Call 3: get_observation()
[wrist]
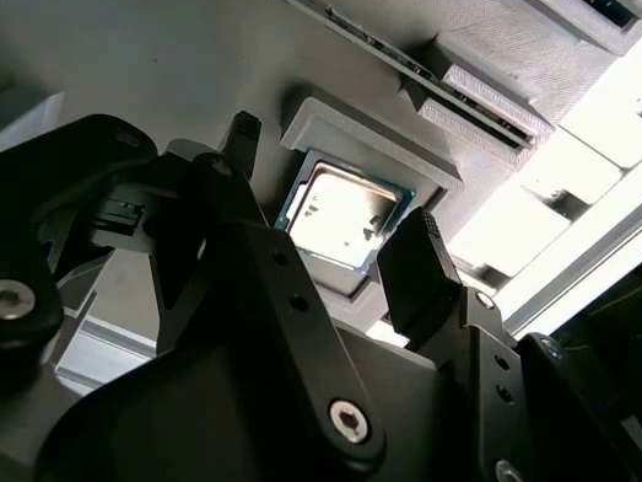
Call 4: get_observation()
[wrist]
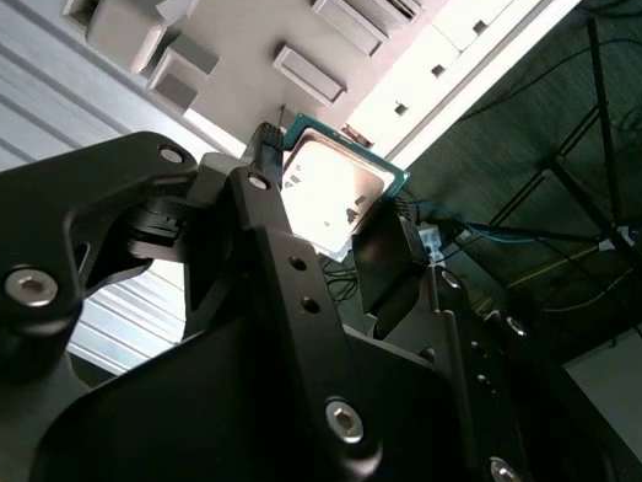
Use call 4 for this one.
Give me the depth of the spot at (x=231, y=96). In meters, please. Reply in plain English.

Looking through the camera, the spot at (x=231, y=96) is about 0.377 meters away.

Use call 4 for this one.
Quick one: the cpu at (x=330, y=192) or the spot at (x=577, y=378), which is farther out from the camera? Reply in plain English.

Of the spot at (x=577, y=378) and the cpu at (x=330, y=192), the one farther from the camera is the spot at (x=577, y=378).

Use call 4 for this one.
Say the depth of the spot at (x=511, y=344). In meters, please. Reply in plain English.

Measured from the camera, the spot at (x=511, y=344) is 0.116 meters away.

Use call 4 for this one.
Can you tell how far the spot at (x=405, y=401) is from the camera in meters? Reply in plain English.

The camera is separated from the spot at (x=405, y=401) by 0.084 meters.

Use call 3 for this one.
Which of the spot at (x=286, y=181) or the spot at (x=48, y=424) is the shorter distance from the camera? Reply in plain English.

The spot at (x=286, y=181) and the spot at (x=48, y=424) differ in depth, and the closer of them is the spot at (x=48, y=424).

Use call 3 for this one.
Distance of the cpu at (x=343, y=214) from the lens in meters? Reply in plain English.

The cpu at (x=343, y=214) has a depth from the camera of 0.160 meters.

